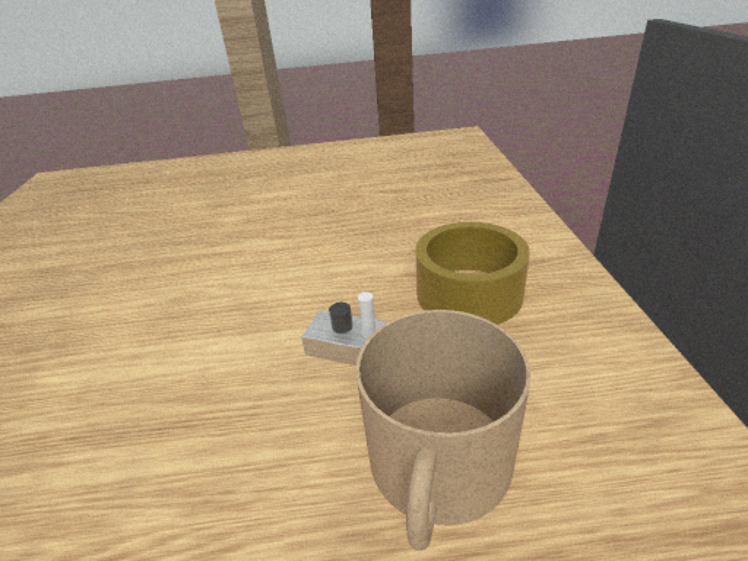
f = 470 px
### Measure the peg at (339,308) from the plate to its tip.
18 millimetres

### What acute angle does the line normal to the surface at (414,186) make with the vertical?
0°

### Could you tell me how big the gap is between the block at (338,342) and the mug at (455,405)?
37 millimetres

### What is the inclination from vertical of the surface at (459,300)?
0°

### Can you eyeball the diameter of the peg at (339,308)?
17 millimetres

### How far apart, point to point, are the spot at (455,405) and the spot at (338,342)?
98 millimetres

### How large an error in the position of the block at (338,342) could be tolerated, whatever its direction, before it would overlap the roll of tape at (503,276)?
42 millimetres

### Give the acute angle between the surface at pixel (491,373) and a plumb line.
1°

